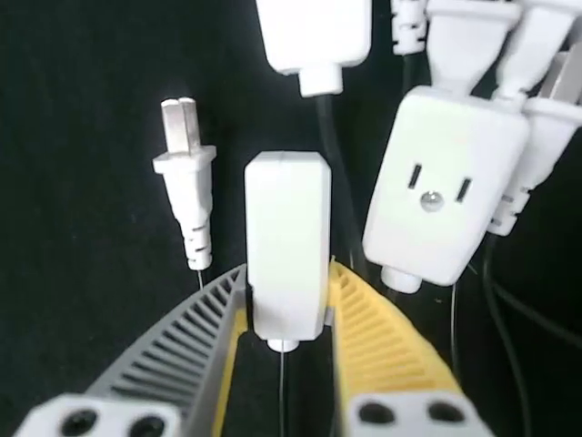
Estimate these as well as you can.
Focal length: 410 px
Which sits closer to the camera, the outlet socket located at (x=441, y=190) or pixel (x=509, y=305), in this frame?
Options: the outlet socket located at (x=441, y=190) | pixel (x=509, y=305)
the outlet socket located at (x=441, y=190)
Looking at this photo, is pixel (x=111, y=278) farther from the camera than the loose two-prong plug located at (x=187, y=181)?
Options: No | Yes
Yes
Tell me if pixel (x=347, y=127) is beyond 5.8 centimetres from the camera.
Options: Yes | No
Yes
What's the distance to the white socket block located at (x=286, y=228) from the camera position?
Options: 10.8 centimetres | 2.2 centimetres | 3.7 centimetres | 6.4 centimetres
10.8 centimetres
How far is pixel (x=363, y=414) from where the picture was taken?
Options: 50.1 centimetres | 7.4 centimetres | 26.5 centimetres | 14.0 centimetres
7.4 centimetres
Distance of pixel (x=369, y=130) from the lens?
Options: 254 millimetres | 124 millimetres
124 millimetres
